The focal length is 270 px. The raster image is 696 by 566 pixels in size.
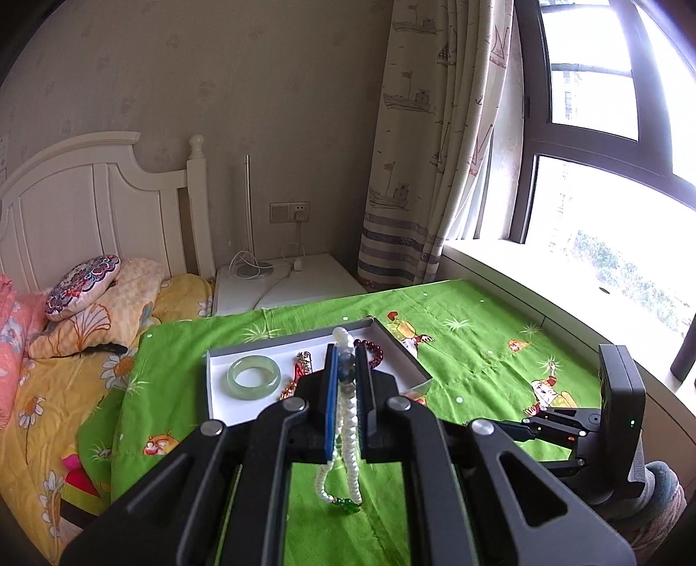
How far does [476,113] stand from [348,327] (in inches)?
24.71

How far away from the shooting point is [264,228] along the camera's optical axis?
109.4 cm

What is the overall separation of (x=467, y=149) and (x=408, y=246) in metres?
0.439

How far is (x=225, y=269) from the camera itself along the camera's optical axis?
41.30 inches

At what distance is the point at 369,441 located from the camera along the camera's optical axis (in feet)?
0.207

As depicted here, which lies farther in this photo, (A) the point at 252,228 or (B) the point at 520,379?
(A) the point at 252,228

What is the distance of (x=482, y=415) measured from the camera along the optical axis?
31.2cm

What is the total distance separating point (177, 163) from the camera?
0.824 metres

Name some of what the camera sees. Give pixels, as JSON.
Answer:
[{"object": "white pearl necklace", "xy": [348, 418]}]

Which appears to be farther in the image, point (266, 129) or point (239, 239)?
point (239, 239)

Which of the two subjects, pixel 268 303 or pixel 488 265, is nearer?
pixel 488 265

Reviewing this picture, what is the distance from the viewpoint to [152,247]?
885 mm

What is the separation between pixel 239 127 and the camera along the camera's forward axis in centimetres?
86.4

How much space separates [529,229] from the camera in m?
0.907

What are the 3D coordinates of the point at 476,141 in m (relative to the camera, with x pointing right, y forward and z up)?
(0.369, 0.619, 0.413)

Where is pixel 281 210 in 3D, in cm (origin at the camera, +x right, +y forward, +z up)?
(-27.9, 109.4, 32.6)

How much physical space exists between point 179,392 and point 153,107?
1068 mm

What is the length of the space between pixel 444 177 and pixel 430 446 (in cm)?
77.1
